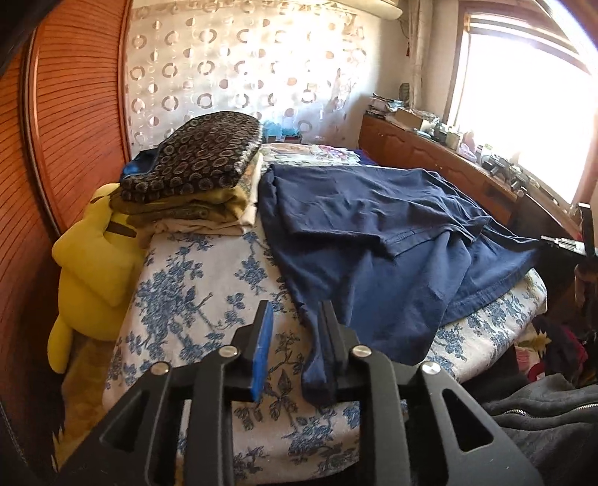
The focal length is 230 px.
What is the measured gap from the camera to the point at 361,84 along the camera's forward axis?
5.902 feet

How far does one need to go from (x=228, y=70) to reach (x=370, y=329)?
6.926 ft

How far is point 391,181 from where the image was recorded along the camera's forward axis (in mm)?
435

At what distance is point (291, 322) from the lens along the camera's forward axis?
0.622 feet

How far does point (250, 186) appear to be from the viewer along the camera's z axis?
11.00 inches

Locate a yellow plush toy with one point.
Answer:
[93, 269]

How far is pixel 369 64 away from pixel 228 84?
1.390 metres

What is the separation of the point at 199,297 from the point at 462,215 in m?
0.465

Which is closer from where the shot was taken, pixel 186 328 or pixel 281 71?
pixel 186 328

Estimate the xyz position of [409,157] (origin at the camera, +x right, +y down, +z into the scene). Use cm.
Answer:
(93.0, -75.7, 162.8)

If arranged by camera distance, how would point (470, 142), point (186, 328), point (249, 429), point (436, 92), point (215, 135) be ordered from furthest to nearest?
1. point (436, 92)
2. point (470, 142)
3. point (215, 135)
4. point (186, 328)
5. point (249, 429)

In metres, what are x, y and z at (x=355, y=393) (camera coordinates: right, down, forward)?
(0.020, 0.048, 0.063)

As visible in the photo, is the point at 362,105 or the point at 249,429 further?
the point at 362,105

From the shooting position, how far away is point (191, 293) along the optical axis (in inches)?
7.75

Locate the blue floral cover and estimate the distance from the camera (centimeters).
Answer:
[194,292], 19.8 centimeters

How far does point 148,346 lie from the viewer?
0.483 feet

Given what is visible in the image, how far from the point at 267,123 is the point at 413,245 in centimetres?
201.7

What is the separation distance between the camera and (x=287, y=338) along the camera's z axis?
0.177 metres

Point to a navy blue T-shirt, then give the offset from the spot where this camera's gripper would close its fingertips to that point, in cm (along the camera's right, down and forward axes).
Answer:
(374, 239), offset (9.0, -4.5, 12.6)

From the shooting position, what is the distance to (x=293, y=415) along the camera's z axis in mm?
128
